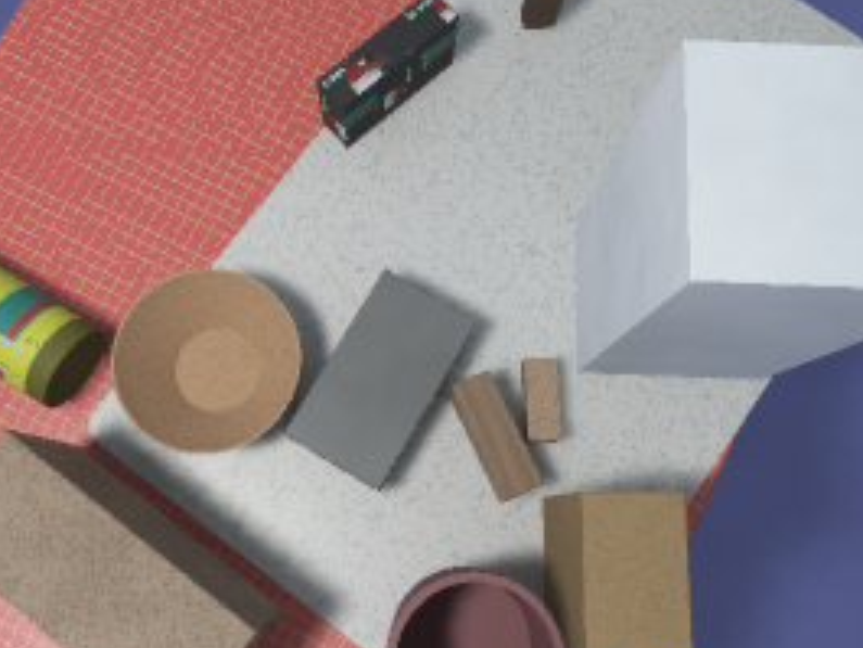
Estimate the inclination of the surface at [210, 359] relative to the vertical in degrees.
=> 90
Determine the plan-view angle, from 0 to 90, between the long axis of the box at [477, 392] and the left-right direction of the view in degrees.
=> 65
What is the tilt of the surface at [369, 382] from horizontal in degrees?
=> 0
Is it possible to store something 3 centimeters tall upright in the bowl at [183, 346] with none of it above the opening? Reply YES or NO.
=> YES
